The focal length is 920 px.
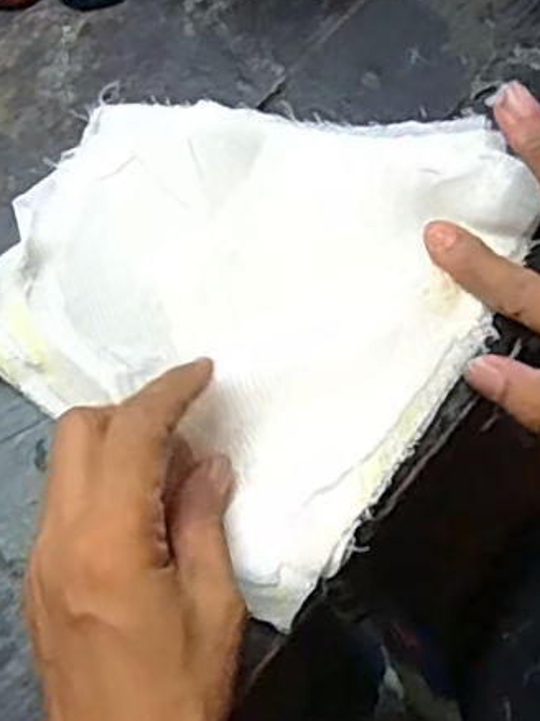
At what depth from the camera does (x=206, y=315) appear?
35.1 centimetres

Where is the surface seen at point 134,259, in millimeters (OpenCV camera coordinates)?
(-52, -39, 344)

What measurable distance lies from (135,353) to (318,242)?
0.090 metres

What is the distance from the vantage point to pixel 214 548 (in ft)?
0.997

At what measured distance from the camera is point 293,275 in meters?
0.365

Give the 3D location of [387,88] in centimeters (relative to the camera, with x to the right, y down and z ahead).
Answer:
(5.2, -12.1, 40.3)

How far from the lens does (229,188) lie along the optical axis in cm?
36.7

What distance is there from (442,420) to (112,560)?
145mm

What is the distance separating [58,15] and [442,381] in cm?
24.3

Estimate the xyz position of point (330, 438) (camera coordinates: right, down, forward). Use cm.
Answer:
(2.1, 2.8, 34.7)

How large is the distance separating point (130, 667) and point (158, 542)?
3.4cm

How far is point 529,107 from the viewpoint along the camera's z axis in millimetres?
320

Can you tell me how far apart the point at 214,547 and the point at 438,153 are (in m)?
0.187

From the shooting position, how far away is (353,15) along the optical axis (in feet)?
1.363

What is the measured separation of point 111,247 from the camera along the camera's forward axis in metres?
0.340

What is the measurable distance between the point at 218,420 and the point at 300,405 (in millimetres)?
32

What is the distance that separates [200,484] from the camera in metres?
0.321

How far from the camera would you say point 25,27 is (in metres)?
0.417
